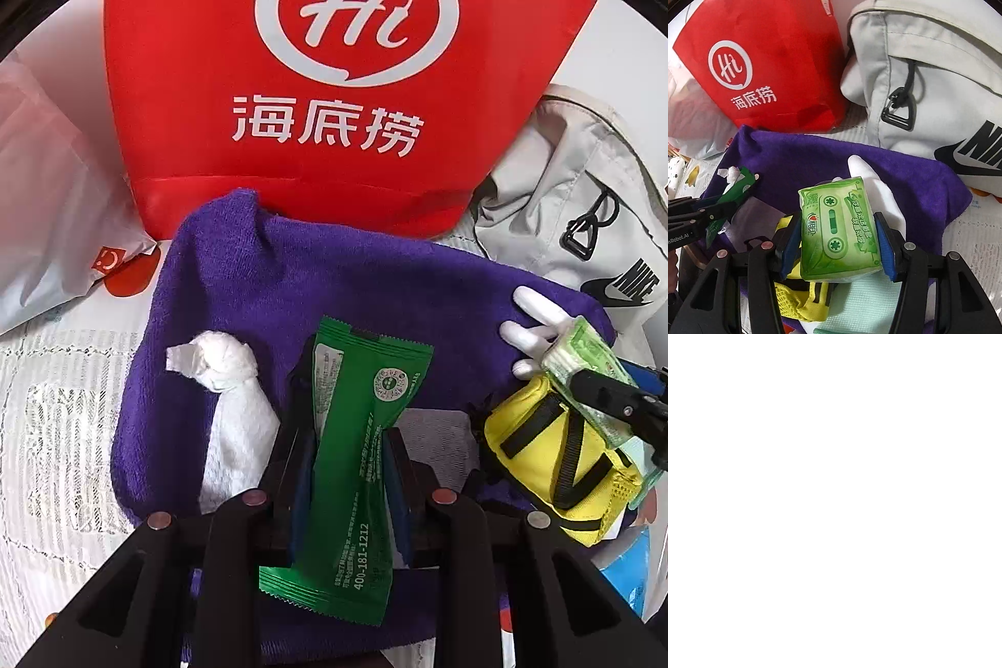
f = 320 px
- the green sachet @ <353, 462> depth value: 11.4 centimetres
- Euclidean the spot at pixel <210, 153>–the purple towel @ <301, 278>: 9.1 centimetres
- range the spot at pixel <398, 254> to the green sachet @ <353, 462>: 12.2 centimetres
- range to the spot at pixel <398, 254>: 18.2 centimetres
- the spot at pixel <143, 191> to the spot at pixel <254, 107> straight line: 8.6 centimetres
- the spot at pixel <254, 107> depth value: 11.9 centimetres
- depth offset the spot at pixel <210, 153> relative to the spot at pixel <329, 593>: 5.6 centimetres
- the purple towel @ <301, 278> depth value: 18.2 centimetres
